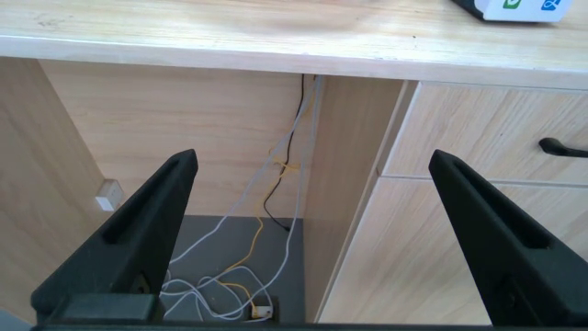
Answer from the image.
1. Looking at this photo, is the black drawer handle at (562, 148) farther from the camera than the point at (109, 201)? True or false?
False
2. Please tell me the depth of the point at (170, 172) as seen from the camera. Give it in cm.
Roughly 11.4 centimetres from the viewpoint.
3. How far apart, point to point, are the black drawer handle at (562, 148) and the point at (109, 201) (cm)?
Best guess: 121.6 centimetres.
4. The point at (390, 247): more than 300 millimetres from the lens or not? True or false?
True
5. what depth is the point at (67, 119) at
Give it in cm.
About 89.7 centimetres.
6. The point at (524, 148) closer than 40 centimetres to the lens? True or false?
True
